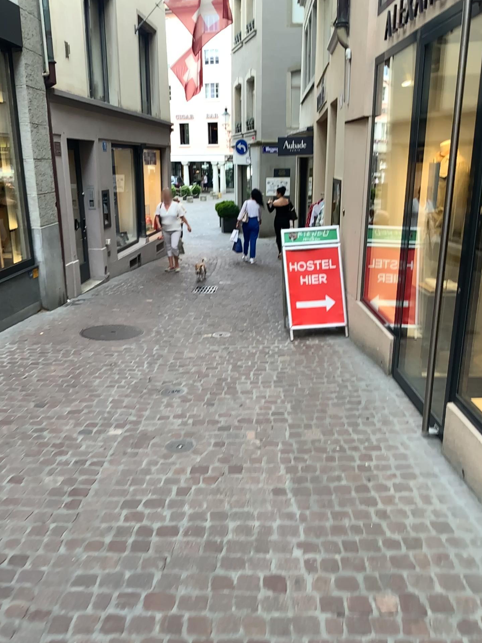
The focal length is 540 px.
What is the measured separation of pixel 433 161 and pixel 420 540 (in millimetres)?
2052

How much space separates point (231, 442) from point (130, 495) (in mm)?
773

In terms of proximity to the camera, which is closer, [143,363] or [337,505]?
[337,505]

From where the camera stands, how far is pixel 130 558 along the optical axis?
2344mm

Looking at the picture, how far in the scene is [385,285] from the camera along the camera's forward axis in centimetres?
438

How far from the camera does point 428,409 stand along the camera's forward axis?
3.35 metres

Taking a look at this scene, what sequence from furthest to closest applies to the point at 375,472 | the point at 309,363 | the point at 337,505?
the point at 309,363 > the point at 375,472 > the point at 337,505

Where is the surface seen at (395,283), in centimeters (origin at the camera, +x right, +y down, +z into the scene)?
(120, -30, 419)

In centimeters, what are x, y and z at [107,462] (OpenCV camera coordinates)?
(-78, 82, 317)

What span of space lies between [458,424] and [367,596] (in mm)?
1244

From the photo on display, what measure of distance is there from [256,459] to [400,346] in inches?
68.1

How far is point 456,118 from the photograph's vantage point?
2849 mm

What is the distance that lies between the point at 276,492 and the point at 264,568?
58 centimetres

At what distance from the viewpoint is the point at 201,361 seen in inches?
193

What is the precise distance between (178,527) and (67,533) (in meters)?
0.51

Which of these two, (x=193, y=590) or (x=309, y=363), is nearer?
(x=193, y=590)

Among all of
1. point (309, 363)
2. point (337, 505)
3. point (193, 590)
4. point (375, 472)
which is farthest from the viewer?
point (309, 363)

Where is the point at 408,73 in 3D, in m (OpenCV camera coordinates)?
(1.18, -1.75, 3.79)

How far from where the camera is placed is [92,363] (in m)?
4.86

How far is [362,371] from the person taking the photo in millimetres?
4491

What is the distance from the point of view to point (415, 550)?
235cm

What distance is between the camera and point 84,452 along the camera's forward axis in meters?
3.29
